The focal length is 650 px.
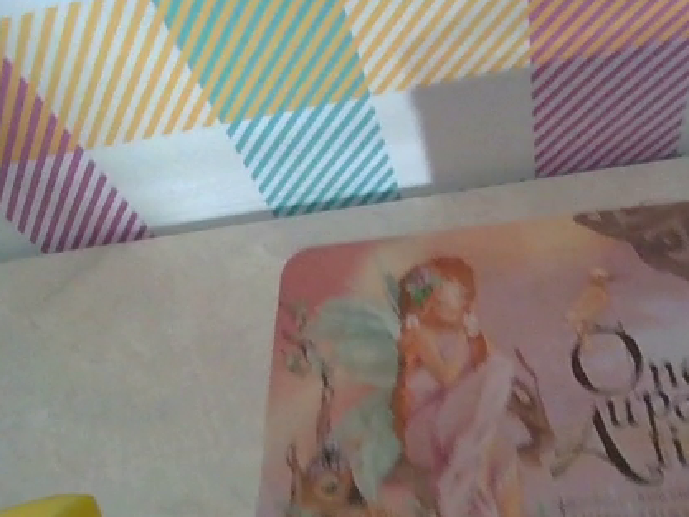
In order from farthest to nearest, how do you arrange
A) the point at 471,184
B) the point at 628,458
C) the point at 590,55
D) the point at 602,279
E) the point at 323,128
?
the point at 471,184 → the point at 323,128 → the point at 590,55 → the point at 602,279 → the point at 628,458

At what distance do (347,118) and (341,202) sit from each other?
7.1 cm

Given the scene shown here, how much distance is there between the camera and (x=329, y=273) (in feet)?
0.948

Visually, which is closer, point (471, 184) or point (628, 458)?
point (628, 458)

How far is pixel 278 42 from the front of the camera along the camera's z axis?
33.5 cm

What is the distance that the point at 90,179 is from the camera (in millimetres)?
419

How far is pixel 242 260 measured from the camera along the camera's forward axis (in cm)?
42.0

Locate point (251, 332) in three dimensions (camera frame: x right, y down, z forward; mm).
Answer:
(-54, 44, 388)

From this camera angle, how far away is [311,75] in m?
0.351

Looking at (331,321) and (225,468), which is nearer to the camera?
(331,321)

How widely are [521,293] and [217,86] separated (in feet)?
0.661

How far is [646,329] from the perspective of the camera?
9.33 inches

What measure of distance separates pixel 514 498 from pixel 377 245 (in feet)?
0.402

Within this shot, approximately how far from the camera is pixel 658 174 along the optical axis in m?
0.373

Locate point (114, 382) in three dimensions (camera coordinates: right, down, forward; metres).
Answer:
(-0.136, 0.074, 0.394)

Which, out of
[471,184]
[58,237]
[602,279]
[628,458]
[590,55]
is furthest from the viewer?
[58,237]

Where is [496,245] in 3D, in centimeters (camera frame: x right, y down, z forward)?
(6.5, -0.6, 27.3)

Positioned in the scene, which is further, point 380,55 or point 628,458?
point 380,55

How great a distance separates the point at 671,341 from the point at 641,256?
38 millimetres

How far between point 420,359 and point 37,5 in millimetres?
247

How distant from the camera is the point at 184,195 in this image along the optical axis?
42.9 centimetres

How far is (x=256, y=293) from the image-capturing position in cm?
40.2

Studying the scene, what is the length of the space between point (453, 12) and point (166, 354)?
0.826 feet
